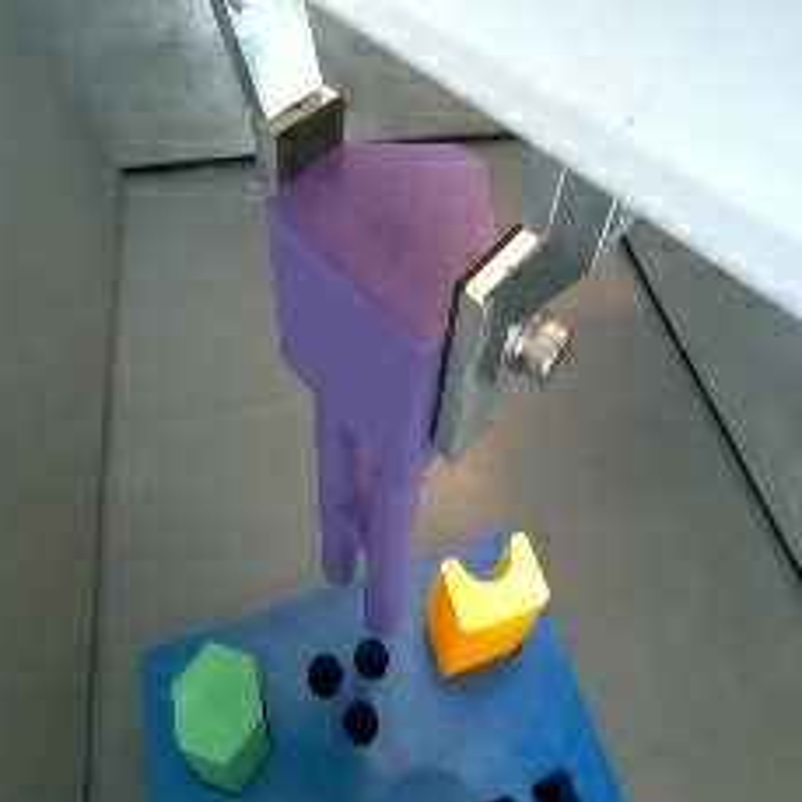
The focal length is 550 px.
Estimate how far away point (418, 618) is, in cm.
31.7
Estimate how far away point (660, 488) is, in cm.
42.5
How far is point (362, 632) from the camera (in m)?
0.312
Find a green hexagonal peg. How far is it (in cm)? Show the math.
Position in the image: (218, 705)
Edges: (178, 722), (261, 711)
Span in pixels = sqrt((261 - 178)^2 + (722 - 711)^2) = 84 px
Real span ≈ 3.6 cm
Distance from the camera = focal length * real span / span in pixels = 550 * 3.6 / 84 = 23.6 cm
